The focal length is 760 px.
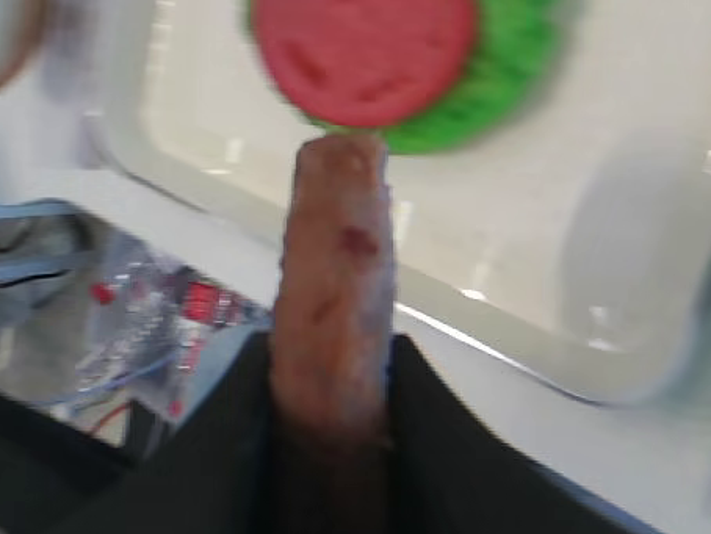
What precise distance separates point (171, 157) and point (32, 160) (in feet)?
0.317

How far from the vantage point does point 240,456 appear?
0.267 ft

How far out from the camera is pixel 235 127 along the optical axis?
334 mm

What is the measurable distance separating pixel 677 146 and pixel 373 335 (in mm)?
193

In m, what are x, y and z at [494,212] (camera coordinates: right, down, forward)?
(0.051, -0.020, 0.283)

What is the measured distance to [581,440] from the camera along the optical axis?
28.3 cm

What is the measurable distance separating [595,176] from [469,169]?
4.5 cm

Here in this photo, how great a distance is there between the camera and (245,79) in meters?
0.328

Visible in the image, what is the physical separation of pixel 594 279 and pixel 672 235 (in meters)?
0.029

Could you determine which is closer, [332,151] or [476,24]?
[332,151]

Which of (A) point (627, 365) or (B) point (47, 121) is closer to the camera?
(A) point (627, 365)

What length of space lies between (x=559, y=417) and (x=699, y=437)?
0.045m

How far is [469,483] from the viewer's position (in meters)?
0.078

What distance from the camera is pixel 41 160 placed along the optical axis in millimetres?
392

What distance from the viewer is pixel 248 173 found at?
33.5cm

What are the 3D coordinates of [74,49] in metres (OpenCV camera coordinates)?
(-0.137, -0.106, 0.366)

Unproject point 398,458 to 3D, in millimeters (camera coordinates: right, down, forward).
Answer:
(5, 22, 91)

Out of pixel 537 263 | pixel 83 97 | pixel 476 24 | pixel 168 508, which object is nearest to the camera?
pixel 168 508

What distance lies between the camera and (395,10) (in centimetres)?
25.7

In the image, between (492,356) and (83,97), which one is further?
(83,97)

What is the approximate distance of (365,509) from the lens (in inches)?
3.71

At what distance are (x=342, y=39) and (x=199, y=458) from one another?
0.211 m

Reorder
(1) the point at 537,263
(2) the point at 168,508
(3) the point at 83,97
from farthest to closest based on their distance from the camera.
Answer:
(3) the point at 83,97 → (1) the point at 537,263 → (2) the point at 168,508
